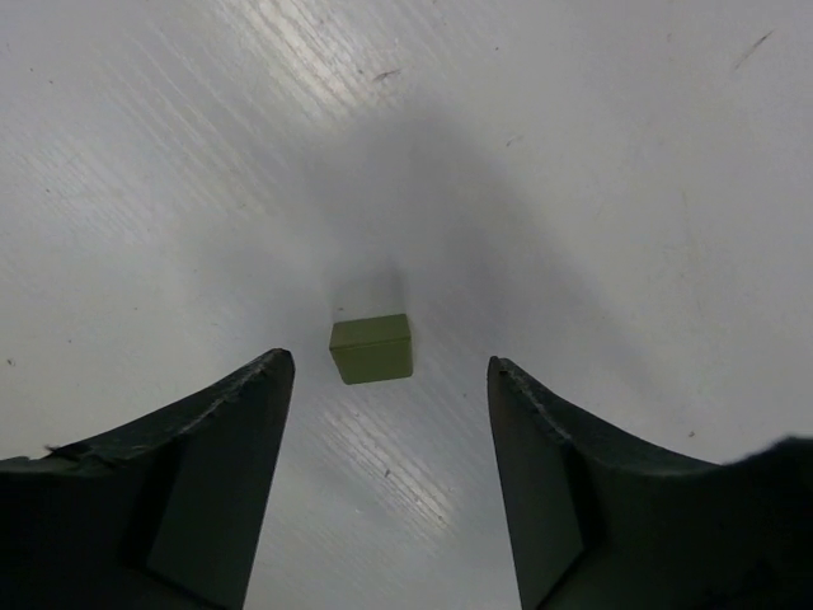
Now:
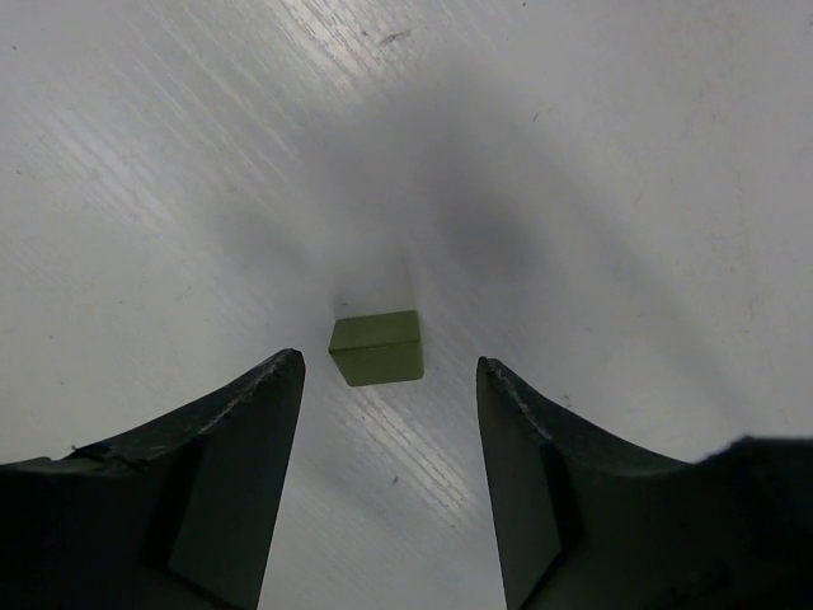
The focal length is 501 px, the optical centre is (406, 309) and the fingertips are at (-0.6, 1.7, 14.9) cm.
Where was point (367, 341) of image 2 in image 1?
[362, 340]
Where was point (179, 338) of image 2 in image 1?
[190, 341]
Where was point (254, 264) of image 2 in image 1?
[262, 274]
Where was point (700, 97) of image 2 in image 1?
[648, 125]
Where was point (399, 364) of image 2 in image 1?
[391, 362]
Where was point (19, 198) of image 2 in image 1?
[47, 214]
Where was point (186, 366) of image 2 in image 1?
[194, 368]
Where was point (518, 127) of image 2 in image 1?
[493, 154]
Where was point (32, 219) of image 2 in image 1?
[58, 233]
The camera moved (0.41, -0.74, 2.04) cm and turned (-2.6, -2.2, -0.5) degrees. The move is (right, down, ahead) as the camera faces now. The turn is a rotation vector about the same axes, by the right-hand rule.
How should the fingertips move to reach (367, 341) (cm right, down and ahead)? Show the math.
Same point in image 1: (362, 340)
Lens distortion: small
Without the rotation = (362, 340) rotated by (2.6, 2.2, 0.5) degrees = (381, 317)
Shift in y = 317 - 341 = -24 px
Pixels from centre = 317 - 309 = 8 px
Depth = (focal length · move down - pixels from centre · move ahead) / shift = (501 · (-0.74) - 8 · 2.04) / (-24) = (-370.74 - 16.32) / (-24) = -387.06 / (-24) = 16.1 cm
Right of the camera = (x - centre x) · depth / focal length = (367 - 406) · 16.1 / 501 = -1.3 cm
Down from the camera = (y - centre y) · depth / focal length = (341 - 309) · 16.1 / 501 = 1.0 cm
Offset = (right, down, depth) - fingertips = (-1.3, 1.0, 16.1) - (-0.6, 1.7, 14.9) = (-0.7, -0.7, 1.2) cm
Between the fingers? maybe
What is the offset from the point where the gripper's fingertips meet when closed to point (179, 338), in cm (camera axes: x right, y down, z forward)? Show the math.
Same point in image 1: (190, 341)
Lens distortion: small
Without the rotation = (190, 341) rotated by (2.6, 2.2, 0.5) degrees = (213, 316)
Shift in x = 213 - 179 = 34 px
Pixels from centre = 213 - 406 = -193 px
Depth = (focal length · move right - pixels from centre · move ahead) / shift = (501 · 0.41 - (-193) · 2.04) / 34 = (205.41 - (-393.72)) / 34 = 599.13 / 34 = 17.6 cm
Right of the camera = (x - centre x) · depth / focal length = (179 - 406) · 17.6 / 501 = -8.0 cm
Down from the camera = (y - centre y) · depth / focal length = (338 - 309) · 17.6 / 501 = 1.0 cm
Offset = (right, down, depth) - fingertips = (-8.0, 1.0, 17.6) - (-0.6, 1.7, 14.9) = (-7.4, -0.7, 2.7) cm
Between the fingers? no
